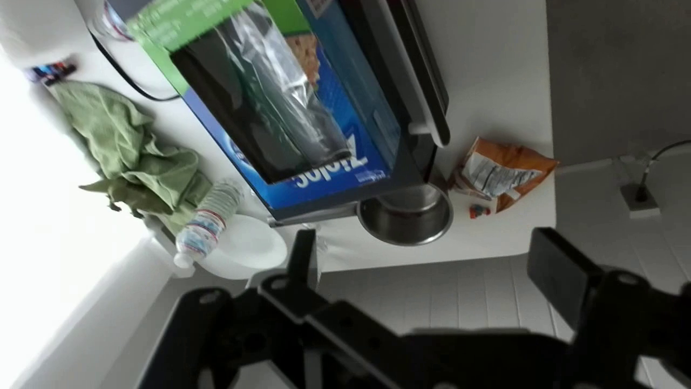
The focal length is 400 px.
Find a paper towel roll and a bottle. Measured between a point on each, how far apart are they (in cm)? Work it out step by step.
Paper towel roll: pixel (44, 33), depth ≈ 53.0 cm
Bottle: pixel (197, 236), depth ≈ 65.3 cm
Difference in the image plane ≈ 32.6 cm
Depth difference = 65.3 − 53.0 = 12.3 cm
Distance = √(difference in the image plane² + depth difference²) = √(32.6² + 12.3²) = 34.8 cm
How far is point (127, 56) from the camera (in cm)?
62.1
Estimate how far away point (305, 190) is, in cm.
35.5
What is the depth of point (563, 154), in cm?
146.0
